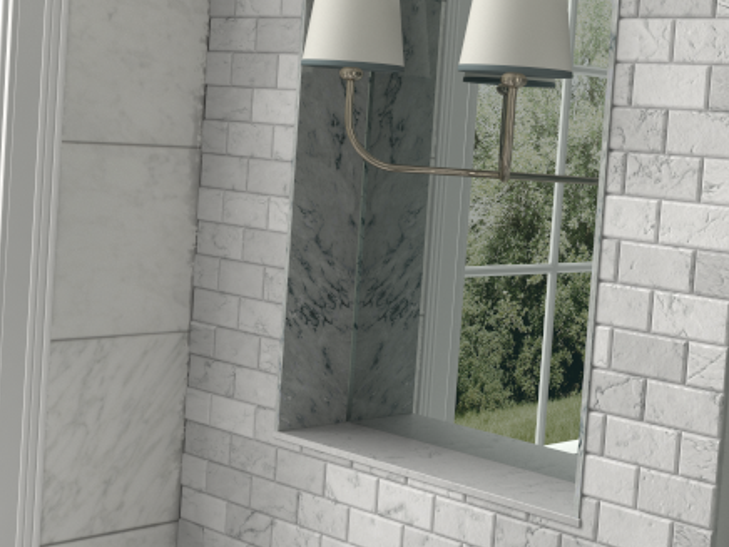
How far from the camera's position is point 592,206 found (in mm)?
2497

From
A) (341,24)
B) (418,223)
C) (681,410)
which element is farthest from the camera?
(418,223)

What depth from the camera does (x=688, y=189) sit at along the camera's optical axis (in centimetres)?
215

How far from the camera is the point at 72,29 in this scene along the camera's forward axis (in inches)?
106

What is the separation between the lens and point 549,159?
8.39ft

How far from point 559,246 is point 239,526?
2.79ft

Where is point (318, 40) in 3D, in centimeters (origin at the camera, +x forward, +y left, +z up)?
(252, 8, 40)

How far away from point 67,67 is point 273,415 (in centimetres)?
75

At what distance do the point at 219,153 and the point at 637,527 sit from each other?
1.14 meters

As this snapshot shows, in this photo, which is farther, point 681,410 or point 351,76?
point 351,76

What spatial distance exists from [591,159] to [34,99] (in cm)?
99

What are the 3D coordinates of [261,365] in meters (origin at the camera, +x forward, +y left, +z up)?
(2.82, 0.19, -0.17)

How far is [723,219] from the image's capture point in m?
2.12

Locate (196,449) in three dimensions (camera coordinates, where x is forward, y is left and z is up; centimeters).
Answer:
(297, 33, -35)

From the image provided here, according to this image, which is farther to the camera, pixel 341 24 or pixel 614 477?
pixel 341 24

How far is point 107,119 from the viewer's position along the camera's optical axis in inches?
109

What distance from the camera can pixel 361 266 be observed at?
2.89 m

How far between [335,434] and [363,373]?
15 centimetres

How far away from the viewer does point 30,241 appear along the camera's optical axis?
268 cm

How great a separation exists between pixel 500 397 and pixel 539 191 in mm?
376

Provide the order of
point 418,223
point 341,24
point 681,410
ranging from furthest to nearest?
point 418,223, point 341,24, point 681,410

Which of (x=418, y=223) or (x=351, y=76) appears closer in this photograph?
(x=351, y=76)

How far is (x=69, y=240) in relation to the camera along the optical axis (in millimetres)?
2743
